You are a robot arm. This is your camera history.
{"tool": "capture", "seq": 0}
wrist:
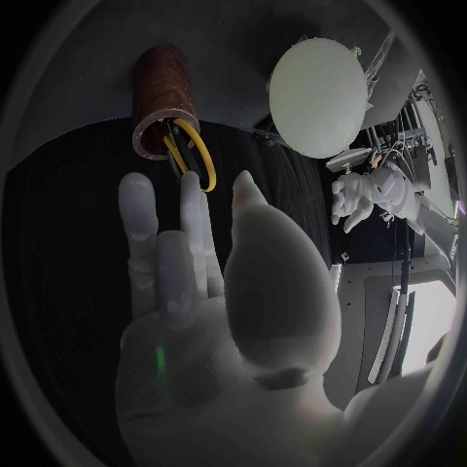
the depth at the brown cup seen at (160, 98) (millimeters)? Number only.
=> 114
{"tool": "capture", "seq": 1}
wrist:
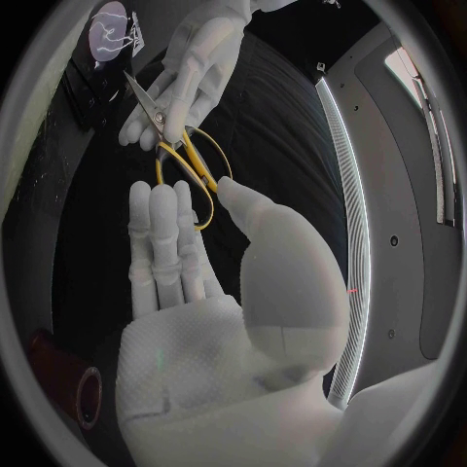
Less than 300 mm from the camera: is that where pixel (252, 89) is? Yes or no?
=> No
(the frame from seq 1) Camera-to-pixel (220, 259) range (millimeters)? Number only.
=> 507
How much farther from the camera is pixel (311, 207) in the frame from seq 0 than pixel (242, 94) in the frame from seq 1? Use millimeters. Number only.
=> 837
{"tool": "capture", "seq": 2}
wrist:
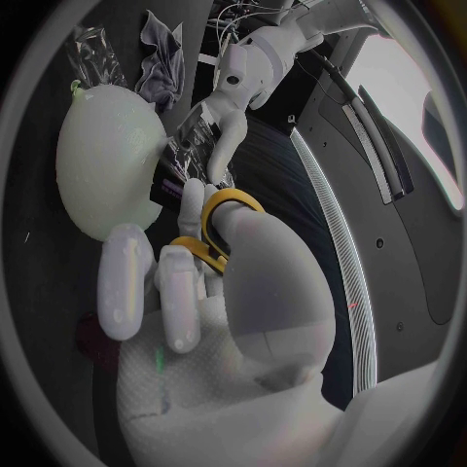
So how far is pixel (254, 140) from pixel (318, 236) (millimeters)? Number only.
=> 1200
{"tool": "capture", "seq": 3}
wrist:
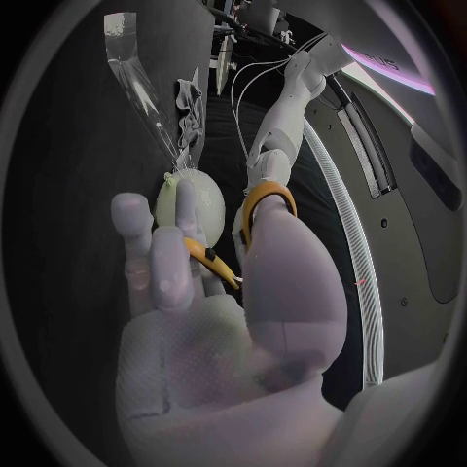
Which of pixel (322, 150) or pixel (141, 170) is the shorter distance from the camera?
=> pixel (141, 170)
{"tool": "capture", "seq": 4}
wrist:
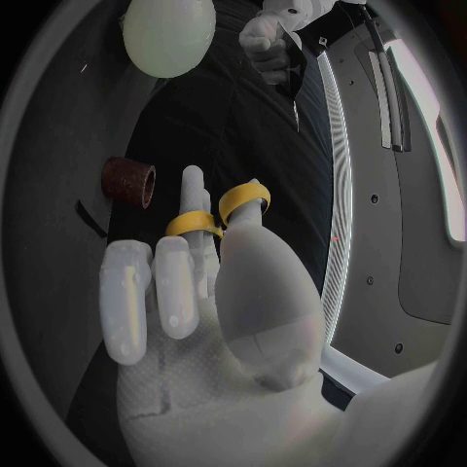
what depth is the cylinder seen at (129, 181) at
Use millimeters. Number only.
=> 219
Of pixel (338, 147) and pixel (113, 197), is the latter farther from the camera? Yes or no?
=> No
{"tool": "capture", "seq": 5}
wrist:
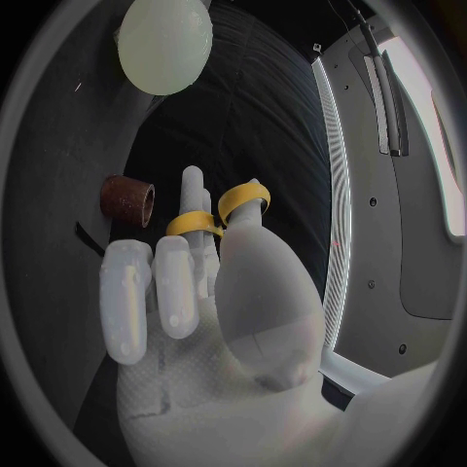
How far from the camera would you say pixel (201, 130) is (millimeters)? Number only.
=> 648
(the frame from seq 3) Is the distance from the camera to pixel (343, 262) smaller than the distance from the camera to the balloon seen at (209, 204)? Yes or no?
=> No
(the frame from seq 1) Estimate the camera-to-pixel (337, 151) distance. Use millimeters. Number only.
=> 1160
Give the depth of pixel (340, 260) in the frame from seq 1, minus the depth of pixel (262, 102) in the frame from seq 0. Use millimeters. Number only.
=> 689
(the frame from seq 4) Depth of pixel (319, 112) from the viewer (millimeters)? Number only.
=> 1118
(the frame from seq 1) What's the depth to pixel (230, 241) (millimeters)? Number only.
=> 533
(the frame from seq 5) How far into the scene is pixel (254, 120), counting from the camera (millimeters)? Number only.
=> 799
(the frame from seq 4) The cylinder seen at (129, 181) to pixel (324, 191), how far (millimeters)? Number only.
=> 1540
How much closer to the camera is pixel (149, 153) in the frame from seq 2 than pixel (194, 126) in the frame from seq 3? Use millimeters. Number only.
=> 318
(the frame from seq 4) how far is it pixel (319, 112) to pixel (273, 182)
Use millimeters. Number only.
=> 1225
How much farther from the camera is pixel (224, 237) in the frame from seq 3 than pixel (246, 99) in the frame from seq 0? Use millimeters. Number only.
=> 631
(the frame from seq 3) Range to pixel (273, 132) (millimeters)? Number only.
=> 259
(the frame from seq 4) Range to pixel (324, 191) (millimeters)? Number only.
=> 1141
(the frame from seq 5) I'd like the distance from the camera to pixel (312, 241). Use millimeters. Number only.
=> 1091
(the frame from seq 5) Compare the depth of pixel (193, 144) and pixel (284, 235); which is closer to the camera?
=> pixel (193, 144)
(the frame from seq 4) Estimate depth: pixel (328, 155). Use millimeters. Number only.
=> 1176
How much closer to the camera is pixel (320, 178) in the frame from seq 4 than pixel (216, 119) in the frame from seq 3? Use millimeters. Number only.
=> 349
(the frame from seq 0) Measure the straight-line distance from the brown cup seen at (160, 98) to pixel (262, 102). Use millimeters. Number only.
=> 238
